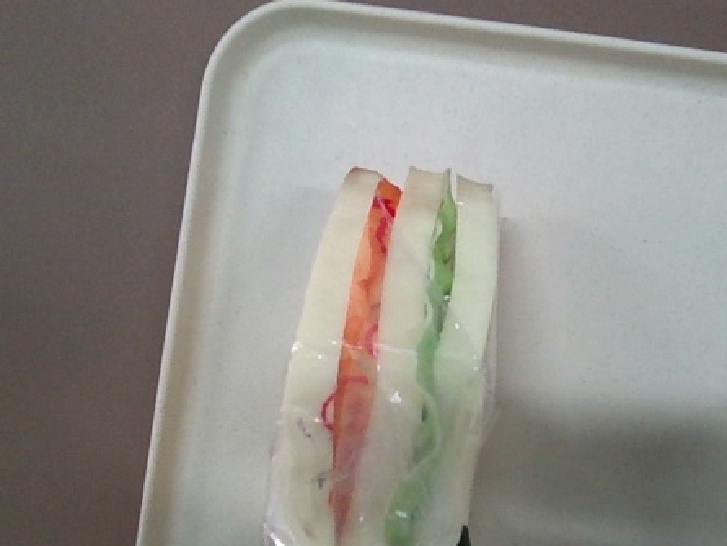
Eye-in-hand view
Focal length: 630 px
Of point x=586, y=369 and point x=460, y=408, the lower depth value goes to point x=460, y=408.
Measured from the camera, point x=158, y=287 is 24.1 cm away.
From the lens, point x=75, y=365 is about 24.7 cm away.
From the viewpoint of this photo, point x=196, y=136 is 22.5 cm away.
